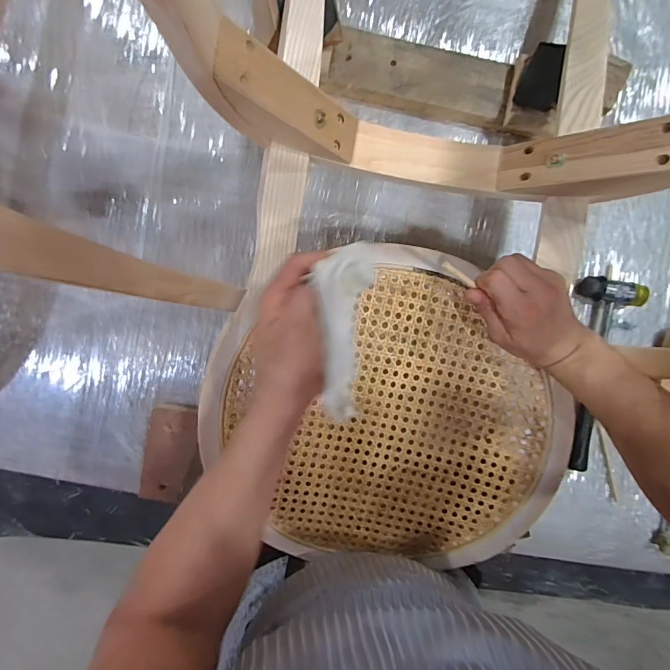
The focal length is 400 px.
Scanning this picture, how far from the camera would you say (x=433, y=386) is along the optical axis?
0.502 metres

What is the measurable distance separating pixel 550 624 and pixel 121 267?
1.714m

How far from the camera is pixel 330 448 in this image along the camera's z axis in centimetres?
51.2

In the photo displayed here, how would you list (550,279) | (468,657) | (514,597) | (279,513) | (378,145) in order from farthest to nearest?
(514,597), (279,513), (378,145), (550,279), (468,657)

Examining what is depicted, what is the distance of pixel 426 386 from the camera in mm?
503

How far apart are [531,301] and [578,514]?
409mm

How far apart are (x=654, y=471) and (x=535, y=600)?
1324 mm

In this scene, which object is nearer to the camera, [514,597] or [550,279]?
[550,279]

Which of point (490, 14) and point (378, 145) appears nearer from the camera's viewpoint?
point (378, 145)

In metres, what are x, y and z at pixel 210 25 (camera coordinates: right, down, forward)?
(-0.099, -0.247, 0.320)

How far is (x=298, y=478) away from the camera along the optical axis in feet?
1.714

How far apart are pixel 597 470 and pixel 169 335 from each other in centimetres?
67.0

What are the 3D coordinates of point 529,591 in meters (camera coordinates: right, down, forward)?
(0.666, 0.877, 1.372)

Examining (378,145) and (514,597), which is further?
(514,597)

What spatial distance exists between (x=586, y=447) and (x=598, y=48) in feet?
1.691

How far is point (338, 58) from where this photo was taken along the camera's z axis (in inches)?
22.52

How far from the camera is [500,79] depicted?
1.914ft

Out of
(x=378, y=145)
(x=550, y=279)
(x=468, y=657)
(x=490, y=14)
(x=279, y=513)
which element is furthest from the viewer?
(x=490, y=14)

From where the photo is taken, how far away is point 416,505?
0.538m

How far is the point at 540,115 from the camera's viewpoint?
0.566 m

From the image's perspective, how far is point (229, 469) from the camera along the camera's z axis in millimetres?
335

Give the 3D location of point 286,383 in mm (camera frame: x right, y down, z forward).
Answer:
(-38, 38, 317)

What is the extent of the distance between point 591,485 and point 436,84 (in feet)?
2.081
